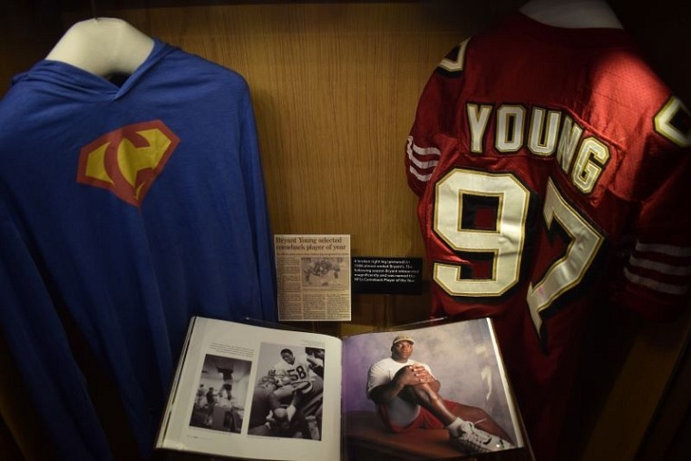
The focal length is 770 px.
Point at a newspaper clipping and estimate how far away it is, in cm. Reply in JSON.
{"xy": [313, 277], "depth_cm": 134.4}
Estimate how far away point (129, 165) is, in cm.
105.4
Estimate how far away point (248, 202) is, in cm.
117.0
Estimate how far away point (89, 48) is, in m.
1.000
